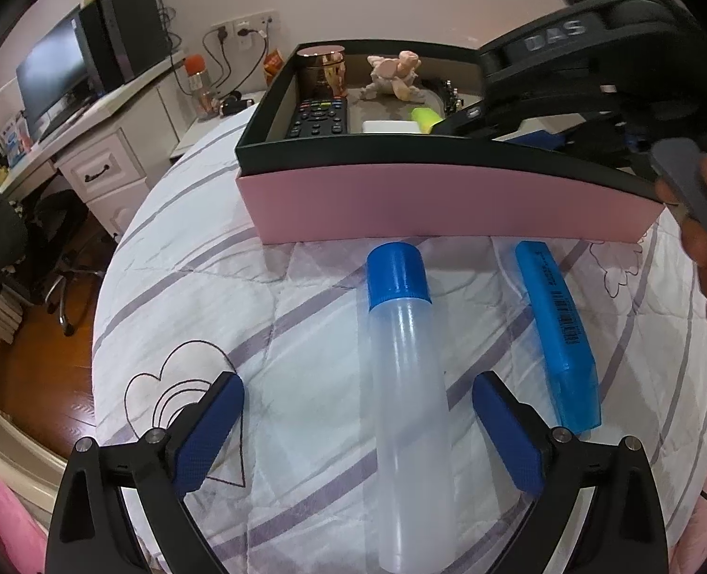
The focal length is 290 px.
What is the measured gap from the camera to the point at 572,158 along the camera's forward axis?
10.1 cm

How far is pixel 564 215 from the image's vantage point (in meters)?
0.13

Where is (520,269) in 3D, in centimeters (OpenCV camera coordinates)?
(8.9, -1.0, 13.7)

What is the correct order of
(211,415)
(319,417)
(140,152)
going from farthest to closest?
(140,152)
(319,417)
(211,415)

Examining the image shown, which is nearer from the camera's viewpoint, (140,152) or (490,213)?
(490,213)

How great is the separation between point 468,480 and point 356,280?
0.328 ft

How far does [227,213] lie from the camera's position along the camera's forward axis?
158mm

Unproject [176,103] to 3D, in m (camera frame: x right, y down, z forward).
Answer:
(-0.607, -0.634, 0.709)

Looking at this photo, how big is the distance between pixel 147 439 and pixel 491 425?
114 millimetres

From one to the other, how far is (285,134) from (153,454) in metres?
0.19

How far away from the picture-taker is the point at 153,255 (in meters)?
0.14

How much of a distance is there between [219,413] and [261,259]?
0.261 feet

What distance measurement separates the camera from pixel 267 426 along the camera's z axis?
0.10m

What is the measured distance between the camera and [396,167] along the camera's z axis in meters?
0.11

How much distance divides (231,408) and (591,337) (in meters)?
0.17

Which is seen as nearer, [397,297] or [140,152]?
[397,297]

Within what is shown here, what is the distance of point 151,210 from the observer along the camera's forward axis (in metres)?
0.17

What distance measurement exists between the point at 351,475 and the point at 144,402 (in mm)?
98

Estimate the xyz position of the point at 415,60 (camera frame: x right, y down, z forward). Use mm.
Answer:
(50, -185, 180)

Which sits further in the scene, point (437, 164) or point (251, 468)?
point (437, 164)

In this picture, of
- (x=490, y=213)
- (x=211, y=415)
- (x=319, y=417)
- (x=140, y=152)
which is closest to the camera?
(x=211, y=415)

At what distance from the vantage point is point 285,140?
0.10 m

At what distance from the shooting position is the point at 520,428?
2.71 inches
